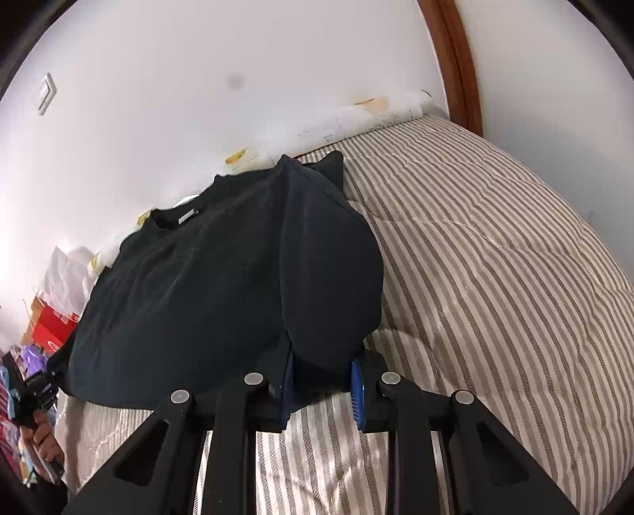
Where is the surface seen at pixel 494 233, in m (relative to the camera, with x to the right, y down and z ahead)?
(0.138, -0.030, 0.160)

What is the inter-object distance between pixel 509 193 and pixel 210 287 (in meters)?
0.280

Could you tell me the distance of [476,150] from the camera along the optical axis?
237 millimetres

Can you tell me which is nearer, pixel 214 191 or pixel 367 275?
pixel 367 275

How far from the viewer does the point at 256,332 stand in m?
0.145

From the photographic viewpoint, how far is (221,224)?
235 mm

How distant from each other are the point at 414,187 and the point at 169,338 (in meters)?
0.260

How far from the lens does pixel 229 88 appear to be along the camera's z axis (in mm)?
324

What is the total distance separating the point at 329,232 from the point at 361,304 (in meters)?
0.051

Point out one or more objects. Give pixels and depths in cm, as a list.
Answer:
- white wall [198, 99]: 32.2 cm
- black shirt [205, 286]: 17.5 cm
- striped bed [494, 257]: 14.8 cm

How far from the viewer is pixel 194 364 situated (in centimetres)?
14.0

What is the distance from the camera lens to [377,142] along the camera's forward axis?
1.059ft

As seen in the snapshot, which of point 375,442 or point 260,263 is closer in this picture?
point 375,442

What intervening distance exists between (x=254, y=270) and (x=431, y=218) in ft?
0.496

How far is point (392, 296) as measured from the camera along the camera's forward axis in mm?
163

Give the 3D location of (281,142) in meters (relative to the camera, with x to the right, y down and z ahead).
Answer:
(-0.068, -0.215, 0.366)

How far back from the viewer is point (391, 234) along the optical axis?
198mm
